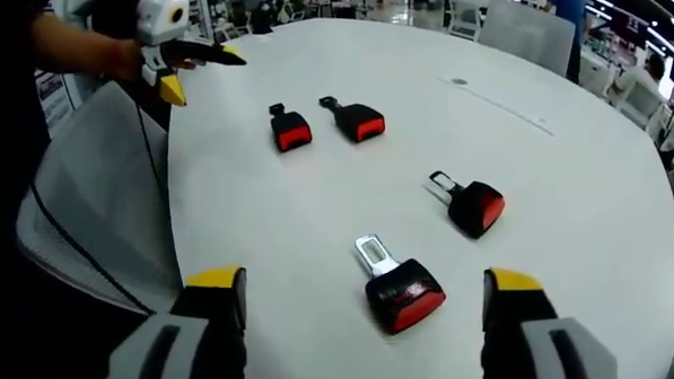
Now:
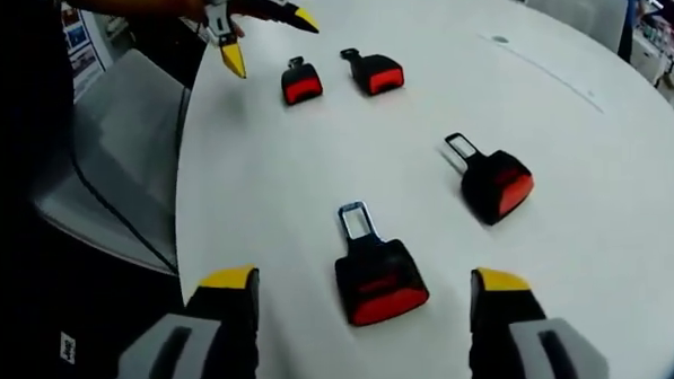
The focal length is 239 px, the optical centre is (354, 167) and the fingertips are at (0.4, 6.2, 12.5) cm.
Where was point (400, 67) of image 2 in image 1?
[381, 116]
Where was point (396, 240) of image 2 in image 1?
[412, 259]
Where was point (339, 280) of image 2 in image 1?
[370, 299]
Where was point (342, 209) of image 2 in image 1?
[357, 241]
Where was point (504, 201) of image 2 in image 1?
[485, 219]
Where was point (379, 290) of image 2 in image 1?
[406, 301]
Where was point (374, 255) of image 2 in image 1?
[395, 273]
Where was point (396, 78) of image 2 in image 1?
[379, 126]
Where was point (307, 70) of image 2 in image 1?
[295, 119]
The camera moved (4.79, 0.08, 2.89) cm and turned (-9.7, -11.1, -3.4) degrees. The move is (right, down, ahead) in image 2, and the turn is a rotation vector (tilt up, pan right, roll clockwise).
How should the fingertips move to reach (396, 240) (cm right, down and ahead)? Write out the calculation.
In image 1: (412, 259)
Lens distortion: small
Corrected for the turn = (412, 259) rotated by (9.7, 11.1, 3.4) degrees = (455, 224)
Parallax in x = 455 - 396 = 59 px
Pixels from centre = 455 - 354 = 101 px
Depth = (focal length · move right - pixels from centre · move ahead) / parallax = (239 · 4.79 - 101 · 2.89) / 59 = (1144.81 - 291.89) / 59 = 852.92 / 59 = 14.5 cm
Right of the camera ≈ 2.6 cm
Down from the camera ≈ 4.6 cm
Offset = (right, down, depth) - fingertips = (2.6, 4.6, 14.5) - (0.4, 6.2, 12.5) = (2.2, -1.6, 2.0) cm
Between the fingers? no
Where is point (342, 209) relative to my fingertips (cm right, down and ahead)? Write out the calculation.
In image 1: (357, 241)
Lens distortion: small
Corrected for the turn = (357, 241) rotated by (9.7, 11.1, 3.4) degrees = (400, 201)
Parallax in x = 400 - 342 = 58 px
Pixels from centre = 400 - 354 = 46 px
Depth = (focal length · move right - pixels from centre · move ahead) / parallax = (239 · 4.79 - 46 · 2.89) / 58 = (1144.81 - 132.94) / 58 = 1011.87 / 58 = 17.4 cm
Right of the camera = (x - centre x) · depth / focal length = (342 - 354) · 17.4 / 239 = -0.9 cm
Down from the camera = (y - centre y) · depth / focal length = (209 - 167) · 17.4 / 239 = 3.1 cm
Offset = (right, down, depth) - fingertips = (-0.9, 3.1, 17.4) - (0.4, 6.2, 12.5) = (-1.3, -3.1, 4.9) cm
Between the fingers? no
